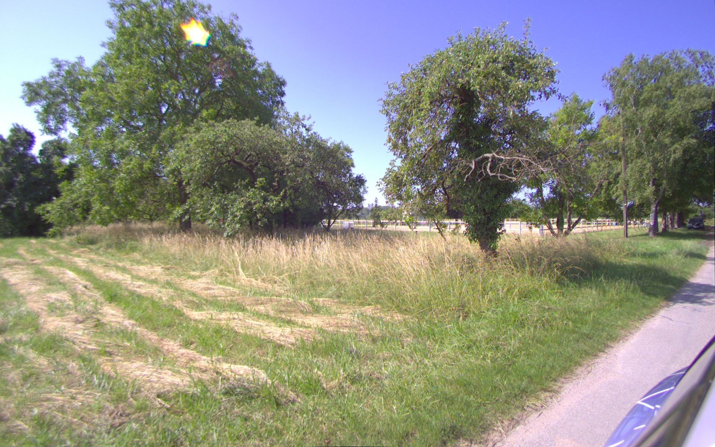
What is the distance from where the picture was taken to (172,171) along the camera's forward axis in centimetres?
1414

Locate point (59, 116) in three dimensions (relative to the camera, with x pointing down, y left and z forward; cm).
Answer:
(-574, 1709, 2151)

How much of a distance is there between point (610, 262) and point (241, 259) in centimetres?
1096

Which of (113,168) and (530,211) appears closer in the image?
(530,211)

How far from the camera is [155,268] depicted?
39.4 ft

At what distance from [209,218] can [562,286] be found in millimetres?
12087

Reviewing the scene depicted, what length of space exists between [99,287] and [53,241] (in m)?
17.4

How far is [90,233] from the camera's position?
2188cm

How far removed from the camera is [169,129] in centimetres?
1762

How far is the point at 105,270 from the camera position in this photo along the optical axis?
1178 centimetres

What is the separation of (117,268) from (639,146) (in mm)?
35465

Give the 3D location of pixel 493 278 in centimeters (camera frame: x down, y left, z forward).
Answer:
(124, -304, 796)

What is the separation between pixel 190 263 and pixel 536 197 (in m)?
14.1

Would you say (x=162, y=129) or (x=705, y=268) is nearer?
(x=705, y=268)

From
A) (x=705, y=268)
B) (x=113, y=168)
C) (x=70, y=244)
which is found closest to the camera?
(x=705, y=268)

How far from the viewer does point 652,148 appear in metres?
29.0

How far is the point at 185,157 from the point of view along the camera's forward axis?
568 inches

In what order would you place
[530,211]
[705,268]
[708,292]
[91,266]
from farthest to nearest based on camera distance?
[530,211] > [91,266] > [705,268] > [708,292]

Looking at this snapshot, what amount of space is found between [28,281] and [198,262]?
4.23 meters

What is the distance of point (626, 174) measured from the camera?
93.2ft

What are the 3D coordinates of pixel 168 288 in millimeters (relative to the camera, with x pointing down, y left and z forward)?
(1534, 4232, 8496)

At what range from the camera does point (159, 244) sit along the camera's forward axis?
15.6m

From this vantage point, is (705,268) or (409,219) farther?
(409,219)
